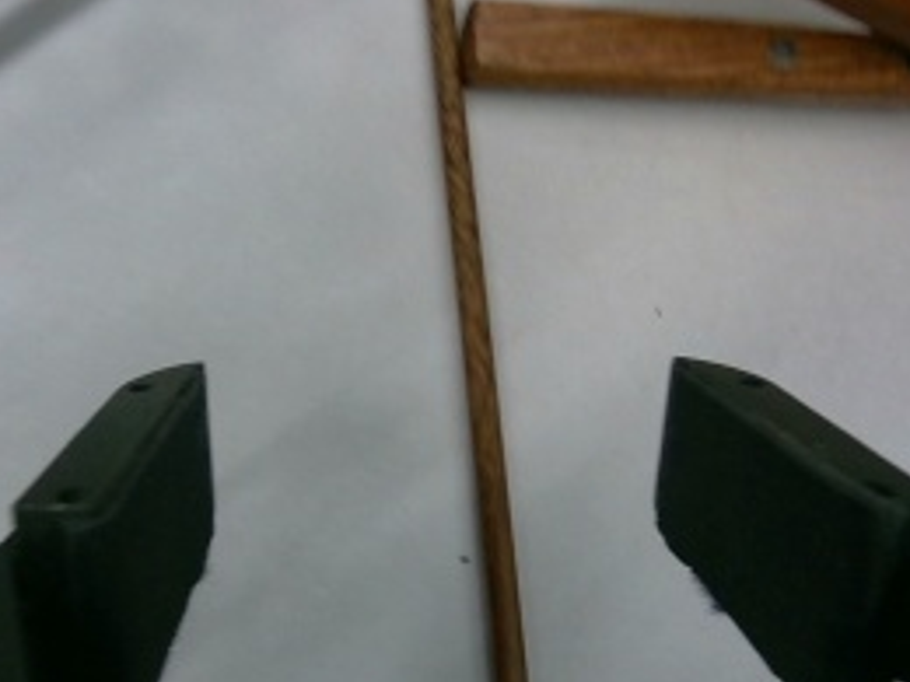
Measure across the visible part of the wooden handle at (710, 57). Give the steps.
True span ≈ 1.3 cm
Opposite edges: (709, 93), (712, 23)
Span in pixels = √((712 − 709)² + (93 − 23)²) = 70 px
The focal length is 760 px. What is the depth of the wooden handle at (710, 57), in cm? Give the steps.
Depth = focal length × true span / span in pixels = 760 × 1.3 / 70 = 14.1 cm
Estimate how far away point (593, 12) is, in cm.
14.5
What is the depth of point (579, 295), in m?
0.15
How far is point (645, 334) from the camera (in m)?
0.16
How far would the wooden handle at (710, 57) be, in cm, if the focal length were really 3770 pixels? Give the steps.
Depth = focal length × true span / span in pixels = 3770 × 1.3 / 70 = 70.0 cm
